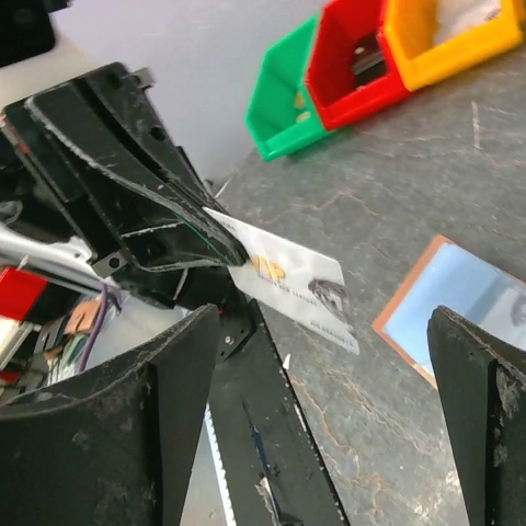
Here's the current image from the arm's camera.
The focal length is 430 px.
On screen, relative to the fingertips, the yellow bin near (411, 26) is higher.
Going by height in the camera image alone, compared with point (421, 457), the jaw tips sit higher.
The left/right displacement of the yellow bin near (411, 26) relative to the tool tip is 10.0cm to the right.
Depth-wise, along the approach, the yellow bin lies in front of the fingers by 42.0cm.
